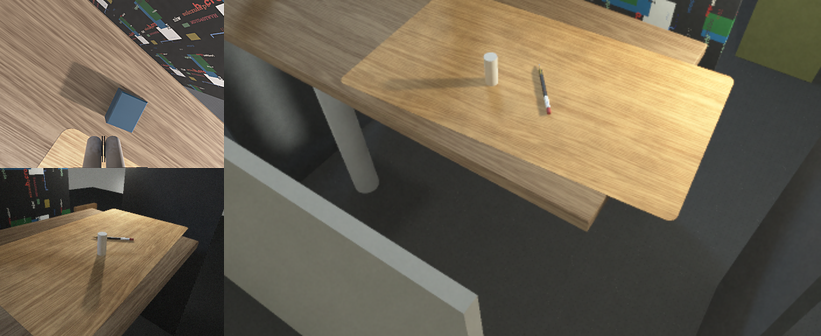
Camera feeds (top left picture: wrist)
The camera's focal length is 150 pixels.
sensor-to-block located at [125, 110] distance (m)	0.18
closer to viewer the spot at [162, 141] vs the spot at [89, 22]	spot at [89, 22]
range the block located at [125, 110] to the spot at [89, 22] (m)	0.11
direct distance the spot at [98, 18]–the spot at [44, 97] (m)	0.11
